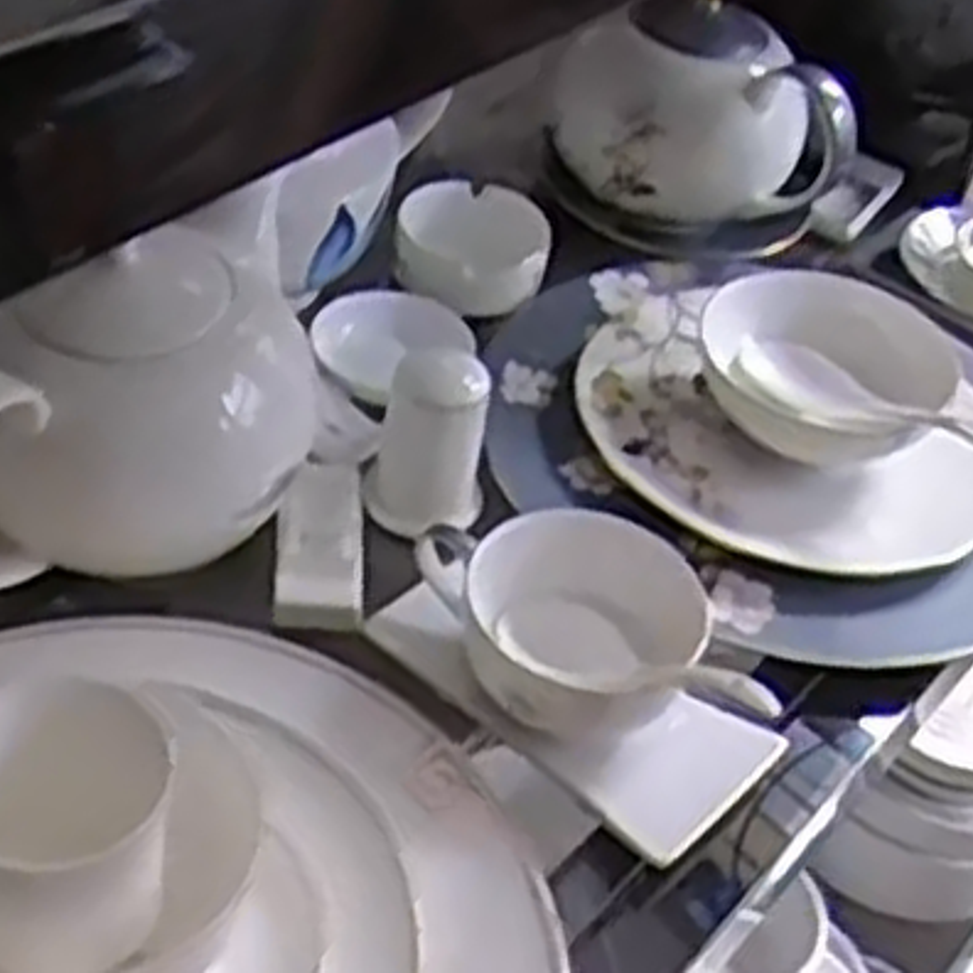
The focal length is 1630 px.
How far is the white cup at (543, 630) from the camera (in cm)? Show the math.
Edge pixels: (430, 590), (704, 590)
Real span ~ 9.8 cm
Span in pixels = 704 - 430 = 274 px
Distance = focal length * real span / span in pixels = 1630 * 9.8 / 274 = 58.3 cm
